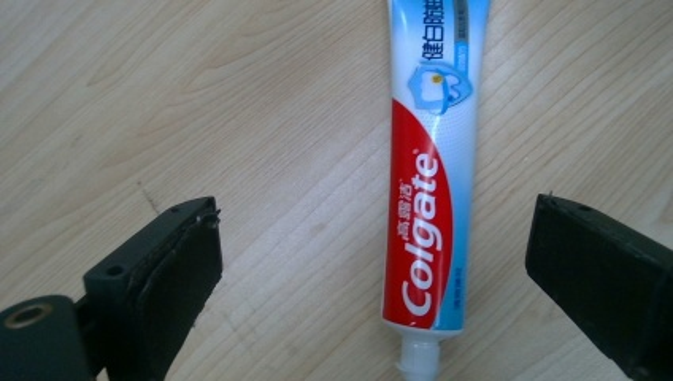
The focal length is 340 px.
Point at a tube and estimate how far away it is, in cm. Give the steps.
Position in the image: (429, 191)
Edges: (391, 189), (471, 190)
Span in the image = √((471 - 391)² + (190 - 189)²) = 80 px
True span ≈ 3.7 cm
Distance = focal length × true span / span in the image = 340 × 3.7 / 80 = 15.7 cm
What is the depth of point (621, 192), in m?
0.168
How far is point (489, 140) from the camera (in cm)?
18.2
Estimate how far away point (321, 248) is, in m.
0.191
